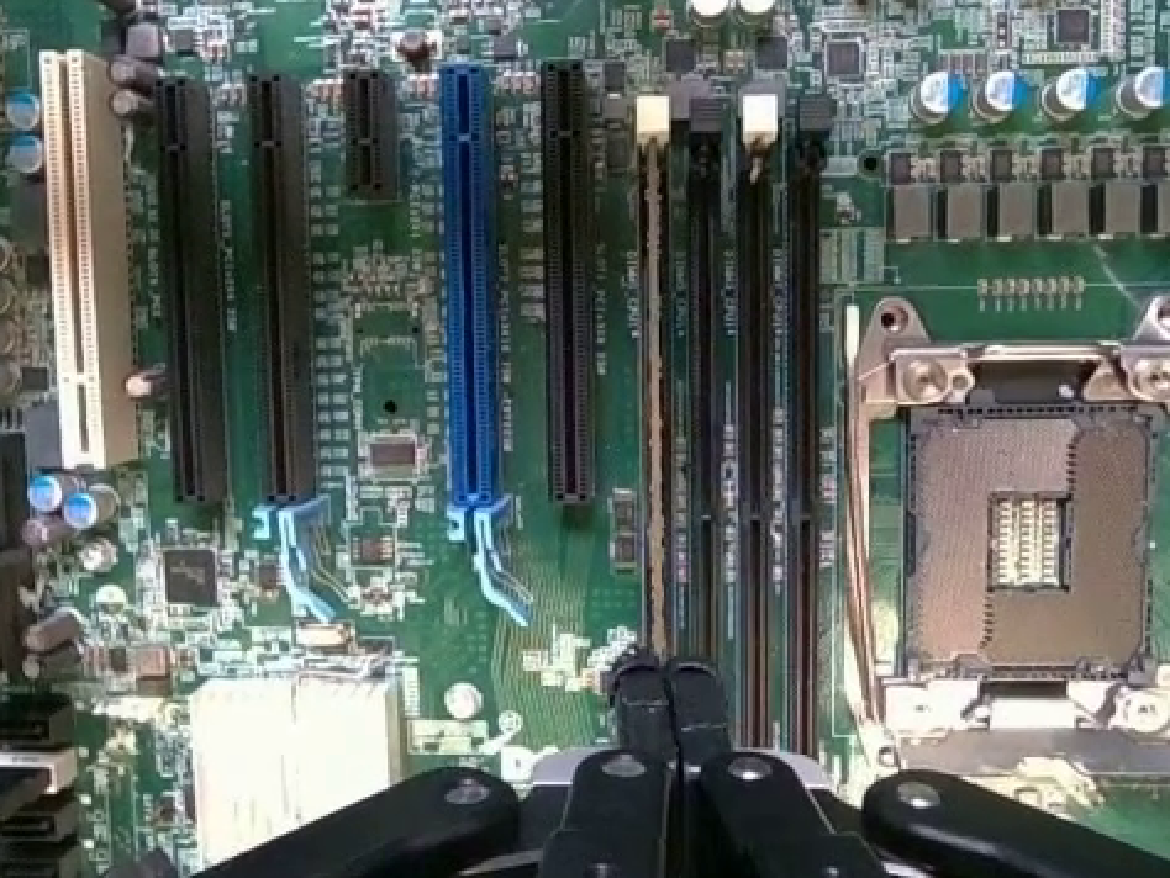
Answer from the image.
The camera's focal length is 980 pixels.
Q: I'd like to know the width of the chip socket at column 1030, row 496. Answer in inches. Number only.
A: 2.0
Q: Give me the depth of the chip socket at column 1030, row 496. Answer in inches. Number only.
A: 8.0
